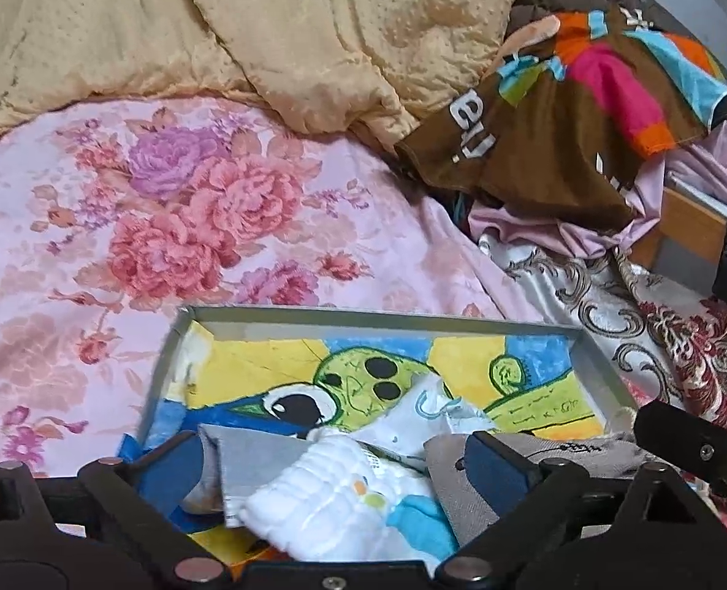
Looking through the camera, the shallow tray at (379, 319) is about 37.9 cm away.
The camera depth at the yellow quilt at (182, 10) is 62.7 cm.
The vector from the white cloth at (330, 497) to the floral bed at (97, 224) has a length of 41.0 cm.
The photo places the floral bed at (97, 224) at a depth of 43.6 cm.
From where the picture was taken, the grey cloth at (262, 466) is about 18.4 cm away.
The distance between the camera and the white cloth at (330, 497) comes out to 18.3 cm.
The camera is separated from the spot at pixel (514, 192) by 52.8 cm.
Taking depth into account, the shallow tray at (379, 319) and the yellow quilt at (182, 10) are 64.9 cm apart.
